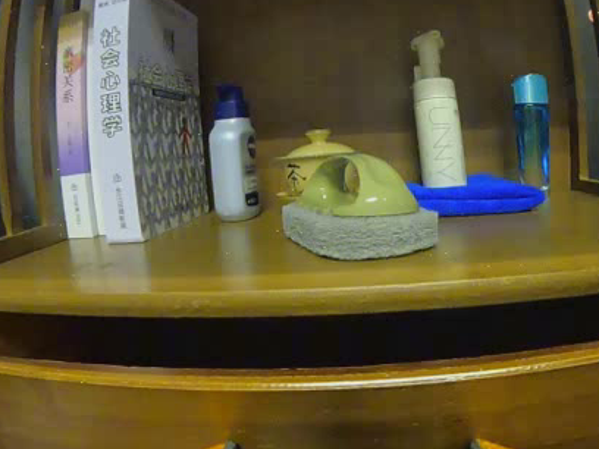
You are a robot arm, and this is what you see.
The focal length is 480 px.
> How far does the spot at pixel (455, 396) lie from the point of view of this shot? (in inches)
The camera is 5.1 inches from the spot at pixel (455, 396).
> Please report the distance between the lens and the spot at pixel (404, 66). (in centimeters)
The spot at pixel (404, 66) sits about 51.2 centimeters away.
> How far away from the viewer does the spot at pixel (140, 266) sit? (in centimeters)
The camera is 28.2 centimeters from the spot at pixel (140, 266).
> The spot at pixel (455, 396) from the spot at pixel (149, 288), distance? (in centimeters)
Approximately 16.1 centimeters.
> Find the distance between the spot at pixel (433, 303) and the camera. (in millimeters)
I'd estimate 198 millimeters.
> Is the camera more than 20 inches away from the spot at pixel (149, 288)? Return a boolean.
False
